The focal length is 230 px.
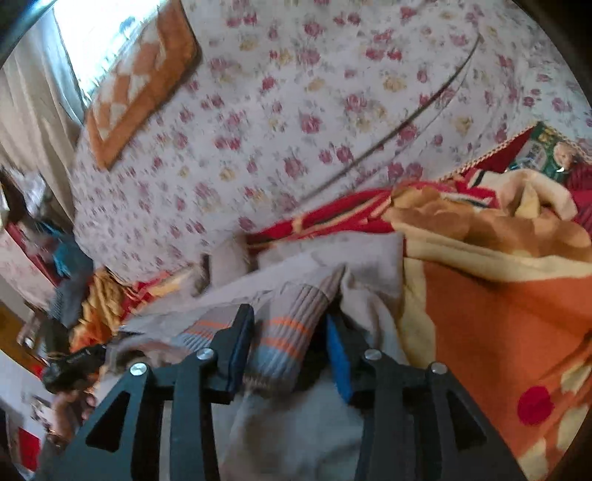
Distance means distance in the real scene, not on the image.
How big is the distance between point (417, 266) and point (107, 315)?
737 mm

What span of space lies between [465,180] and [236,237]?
0.261 metres

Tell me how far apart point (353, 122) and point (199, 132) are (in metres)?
0.247

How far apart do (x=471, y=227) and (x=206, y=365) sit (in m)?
0.184

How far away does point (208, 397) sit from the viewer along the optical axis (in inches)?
2.50

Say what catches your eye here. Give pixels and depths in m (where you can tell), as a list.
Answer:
- orange-edged cushion (140, 85): 0.277 m
- red-orange-cream blanket (499, 315)

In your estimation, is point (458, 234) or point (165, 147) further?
point (165, 147)

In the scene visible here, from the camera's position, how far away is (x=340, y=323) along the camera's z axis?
0.098 meters

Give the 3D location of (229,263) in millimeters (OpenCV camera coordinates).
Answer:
(-66, 14, 255)

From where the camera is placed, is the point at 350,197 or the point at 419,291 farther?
the point at 350,197

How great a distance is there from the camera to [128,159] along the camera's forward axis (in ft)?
1.263

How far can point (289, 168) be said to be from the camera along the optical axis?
0.278 meters

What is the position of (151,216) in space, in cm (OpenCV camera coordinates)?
(-28.3, -7.5, 41.3)

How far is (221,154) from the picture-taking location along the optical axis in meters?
0.311

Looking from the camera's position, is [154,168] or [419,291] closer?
[419,291]

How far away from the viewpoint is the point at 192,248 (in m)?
0.396

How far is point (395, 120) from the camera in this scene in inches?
8.14

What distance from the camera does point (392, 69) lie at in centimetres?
18.7
